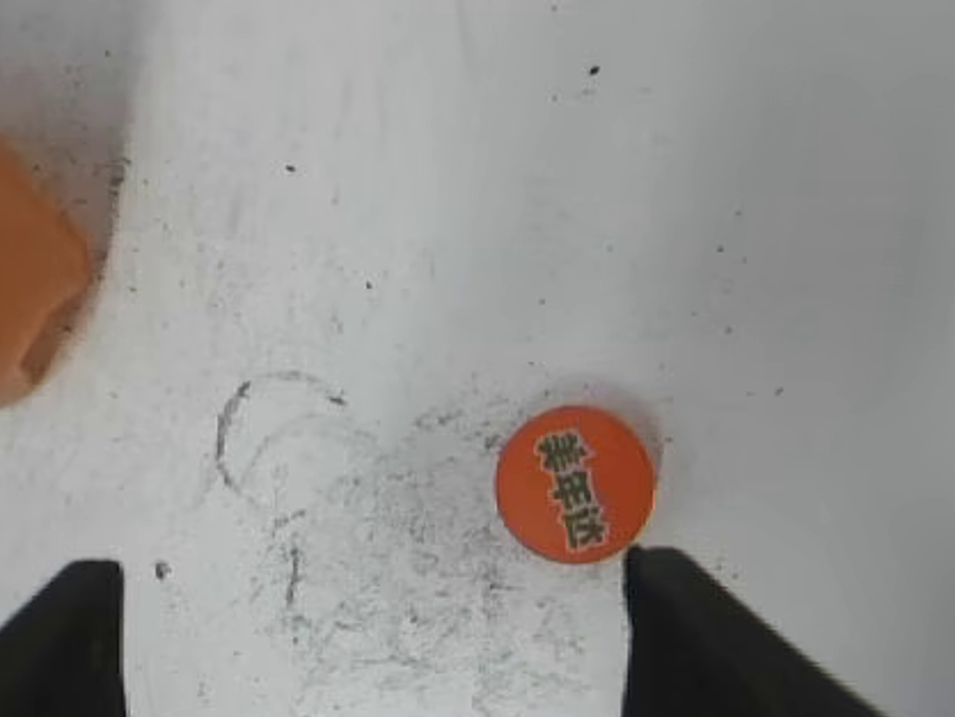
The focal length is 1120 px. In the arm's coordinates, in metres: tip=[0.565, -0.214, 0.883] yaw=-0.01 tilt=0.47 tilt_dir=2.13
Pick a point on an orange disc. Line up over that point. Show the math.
Orange disc: at (575, 475)
Spot straight below the gripper: (494, 530)
Gap right in the picture ≈ 0.015 m
Gap up in the picture ≈ 0.011 m
Picture right, in the arm's axes = (cos(yaw), sin(yaw)) = (cos(-0.01), sin(-0.01)) = (1.000, -0.010)
Picture up, in the arm's axes = (-sin(yaw), cos(yaw)) = (0.010, 1.000)
Move = gap right * picture right + gap up * picture up = 0.015 * (1.000, -0.010) + 0.011 * (0.010, 1.000) = (0.015, 0.011) m
Target = tip + move = (0.565, -0.214) + (0.015, 0.011) = (0.580, -0.203) m
Length of the move = sqrt(0.015^2 + 0.011^2) = 0.019 m
Lined up before the move (within 0.02 m)? 0.019 < 0.02, so yes
